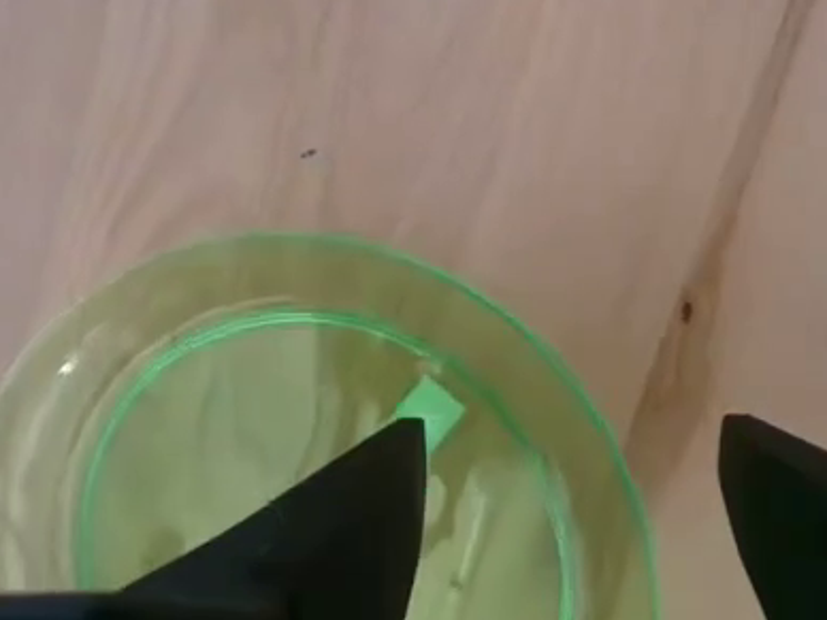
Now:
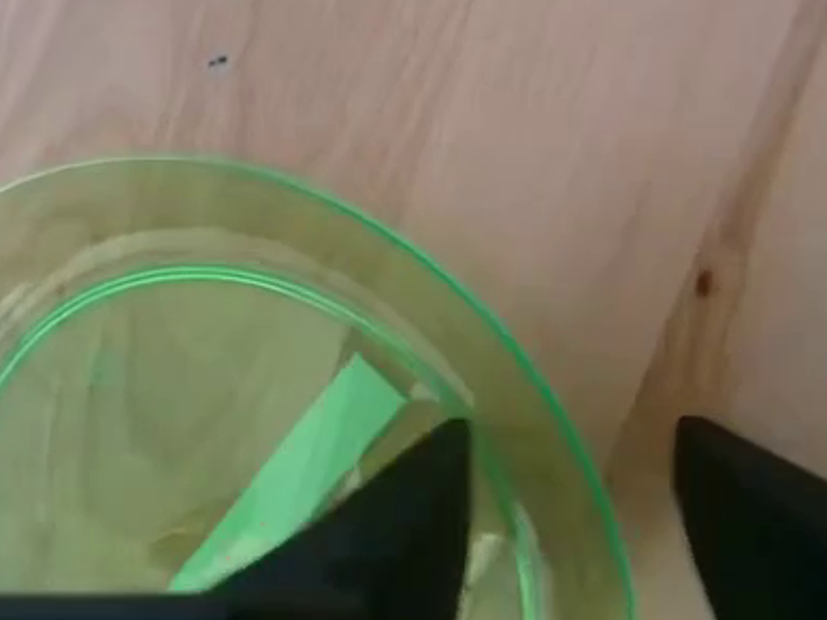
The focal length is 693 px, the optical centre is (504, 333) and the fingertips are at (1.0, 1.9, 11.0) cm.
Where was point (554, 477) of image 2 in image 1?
[583, 456]
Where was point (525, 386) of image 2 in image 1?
[562, 390]
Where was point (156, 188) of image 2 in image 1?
[256, 258]
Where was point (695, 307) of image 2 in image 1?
[681, 329]
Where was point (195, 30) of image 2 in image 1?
[288, 130]
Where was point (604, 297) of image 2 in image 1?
[616, 322]
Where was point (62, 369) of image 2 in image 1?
[177, 398]
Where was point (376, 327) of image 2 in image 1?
[440, 354]
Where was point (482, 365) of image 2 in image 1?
[526, 379]
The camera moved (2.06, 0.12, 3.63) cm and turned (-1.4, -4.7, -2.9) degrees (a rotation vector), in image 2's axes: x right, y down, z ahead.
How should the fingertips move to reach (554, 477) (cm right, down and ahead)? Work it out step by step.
Same point in image 1: (583, 456)
Lens distortion: small
Corrected for the turn = (583, 456) rotated by (1.4, 4.7, 2.9) degrees = (635, 445)
Parallax in x = 635 - 554 = 81 px
Pixels from centre = 635 - 504 = 131 px
Depth = (focal length * move right - pixels from centre * move ahead) / parallax = (693 * 2.06 - 131 * 3.63) / 81 = (1427.58 - 475.53) / 81 = 952.05 / 81 = 11.8 cm
Right of the camera = (x - centre x) * depth / focal length = (554 - 504) * 11.8 / 693 = 0.9 cm
Down from the camera = (y - centre y) * depth / focal length = (477 - 333) * 11.8 / 693 = 2.5 cm
Offset = (right, down, depth) - fingertips = (0.9, 2.5, 11.8) - (1.0, 1.9, 11.0) = (-0.1, 0.6, 0.8) cm
Is that point where the fingertips would close? maybe
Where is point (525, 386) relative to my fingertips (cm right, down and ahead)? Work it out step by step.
Same point in image 1: (562, 390)
Lens distortion: small
Corrected for the turn = (562, 390) rotated by (1.4, 4.7, 2.9) degrees = (617, 378)
Parallax in x = 617 - 525 = 92 px
Pixels from centre = 617 - 504 = 113 px
Depth = (focal length * move right - pixels from centre * move ahead) / parallax = (693 * 2.06 - 113 * 3.63) / 92 = (1427.58 - 410.19) / 92 = 1017.39 / 92 = 11.1 cm
Right of the camera = (x - centre x) * depth / focal length = (525 - 504) * 11.1 / 693 = 0.3 cm
Down from the camera = (y - centre y) * depth / focal length = (386 - 333) * 11.1 / 693 = 0.8 cm
Offset = (right, down, depth) - fingertips = (0.3, 0.8, 11.1) - (1.0, 1.9, 11.0) = (-0.7, -1.1, 0.1) cm
Is that point where the fingertips would close? yes
